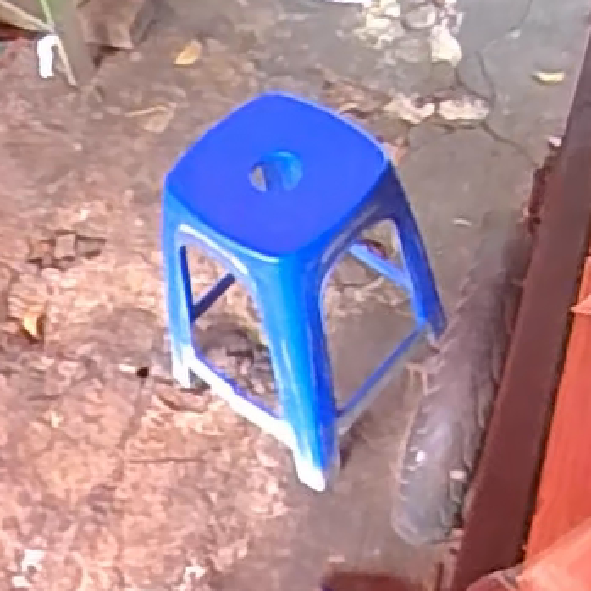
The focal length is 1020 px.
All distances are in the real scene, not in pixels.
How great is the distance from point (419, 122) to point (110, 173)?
611mm

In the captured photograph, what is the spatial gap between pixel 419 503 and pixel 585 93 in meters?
0.57

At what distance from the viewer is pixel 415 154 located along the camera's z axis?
193.6 centimetres

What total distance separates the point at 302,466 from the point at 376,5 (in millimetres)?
1149

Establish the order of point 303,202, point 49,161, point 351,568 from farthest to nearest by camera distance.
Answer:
point 49,161 > point 351,568 > point 303,202

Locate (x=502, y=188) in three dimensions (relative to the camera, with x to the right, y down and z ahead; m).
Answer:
(0.365, -0.189, 1.798)

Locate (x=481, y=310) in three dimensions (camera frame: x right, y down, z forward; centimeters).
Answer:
(21.3, 1.7, 116.5)

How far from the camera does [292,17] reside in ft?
7.26

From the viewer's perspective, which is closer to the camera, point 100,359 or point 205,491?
point 205,491

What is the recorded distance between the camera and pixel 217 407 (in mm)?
1619

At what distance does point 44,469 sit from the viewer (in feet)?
5.22

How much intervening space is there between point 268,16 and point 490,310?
1247mm

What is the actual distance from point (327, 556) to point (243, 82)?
1.05 meters

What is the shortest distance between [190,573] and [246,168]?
0.59 m

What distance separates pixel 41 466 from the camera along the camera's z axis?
1594 mm

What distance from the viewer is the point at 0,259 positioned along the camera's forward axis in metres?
1.85

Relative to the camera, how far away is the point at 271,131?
4.512 ft

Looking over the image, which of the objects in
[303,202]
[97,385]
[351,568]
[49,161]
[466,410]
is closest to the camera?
[466,410]

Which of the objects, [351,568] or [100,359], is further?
[100,359]

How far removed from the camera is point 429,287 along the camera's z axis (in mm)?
1476

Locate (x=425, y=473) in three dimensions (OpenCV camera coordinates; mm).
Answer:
(153, 209, 1199)

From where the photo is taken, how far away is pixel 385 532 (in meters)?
1.47

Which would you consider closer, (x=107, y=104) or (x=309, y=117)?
(x=309, y=117)
